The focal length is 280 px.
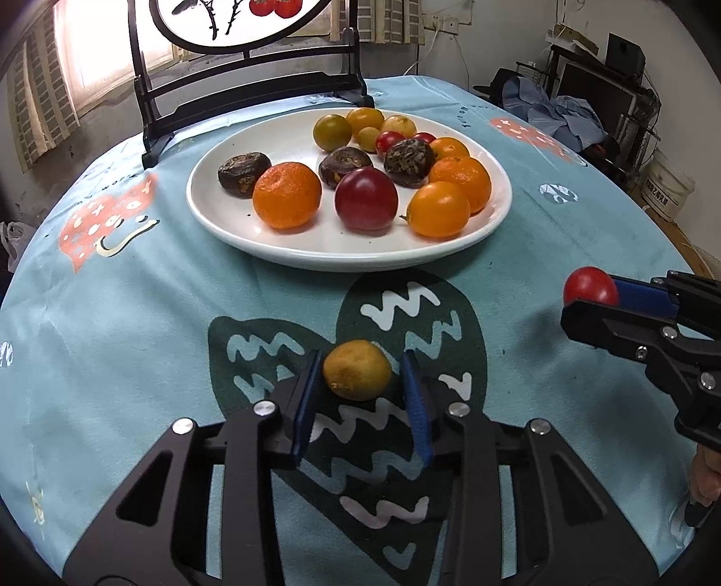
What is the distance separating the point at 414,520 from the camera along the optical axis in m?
0.082

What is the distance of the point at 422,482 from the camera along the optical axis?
9.3 centimetres

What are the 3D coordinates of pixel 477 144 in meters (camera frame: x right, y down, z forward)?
(0.113, -0.136, 0.226)

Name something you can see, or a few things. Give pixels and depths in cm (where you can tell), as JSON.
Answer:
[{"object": "dark red plum", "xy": [366, 198], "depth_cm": 15.3}, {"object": "white plate", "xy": [289, 245]}, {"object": "small yellow fruit", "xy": [356, 371], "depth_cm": 10.5}]

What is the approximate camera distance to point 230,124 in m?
0.346

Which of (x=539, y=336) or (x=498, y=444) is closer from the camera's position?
(x=498, y=444)

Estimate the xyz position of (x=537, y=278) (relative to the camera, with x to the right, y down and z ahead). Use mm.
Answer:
(120, -5, 160)

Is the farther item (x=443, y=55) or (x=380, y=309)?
(x=443, y=55)

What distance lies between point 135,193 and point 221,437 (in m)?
0.310

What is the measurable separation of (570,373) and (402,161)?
7.43 inches

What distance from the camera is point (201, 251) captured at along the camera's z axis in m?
0.169

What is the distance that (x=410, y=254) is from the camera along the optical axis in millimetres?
123

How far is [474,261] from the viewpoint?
17.0cm

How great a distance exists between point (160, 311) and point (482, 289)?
0.198 metres

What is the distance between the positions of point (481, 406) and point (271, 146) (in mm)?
286

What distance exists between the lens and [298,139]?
262 mm

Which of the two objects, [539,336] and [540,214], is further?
[540,214]

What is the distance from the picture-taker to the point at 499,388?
4.68 inches
